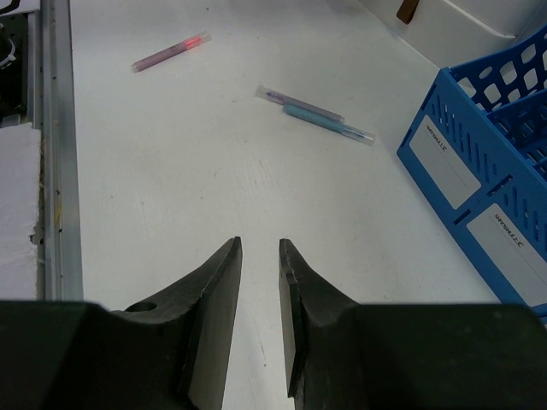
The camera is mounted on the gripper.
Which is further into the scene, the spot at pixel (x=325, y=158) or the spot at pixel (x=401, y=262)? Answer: It's the spot at pixel (x=325, y=158).
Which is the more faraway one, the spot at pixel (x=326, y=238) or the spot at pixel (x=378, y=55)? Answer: The spot at pixel (x=378, y=55) is the more distant one.
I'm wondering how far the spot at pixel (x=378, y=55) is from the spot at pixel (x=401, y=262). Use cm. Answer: I get 30.3cm.
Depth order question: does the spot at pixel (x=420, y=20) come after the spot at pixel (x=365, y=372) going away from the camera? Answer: yes
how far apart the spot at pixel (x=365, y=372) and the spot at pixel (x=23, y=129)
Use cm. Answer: Looks like 51.6cm.
